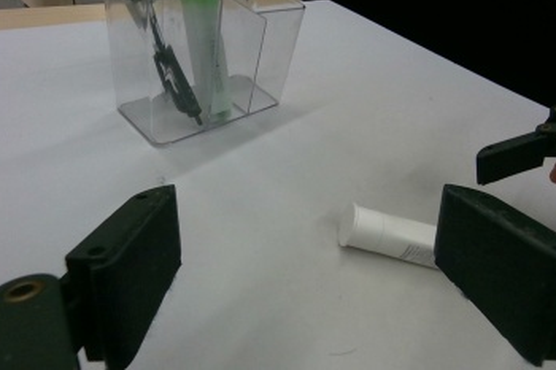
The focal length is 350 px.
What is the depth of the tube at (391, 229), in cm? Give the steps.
Actual span ≈ 2.3 cm
Edges: (385, 254), (395, 216)
Apparent span = √((395 - 385)² + (254 - 216)²) = 39 px
Depth = focal length · actual span / apparent span = 350 · 2.3 / 39 = 20.6 cm
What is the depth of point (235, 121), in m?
0.281
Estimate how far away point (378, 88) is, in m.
0.389
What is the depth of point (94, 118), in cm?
24.5
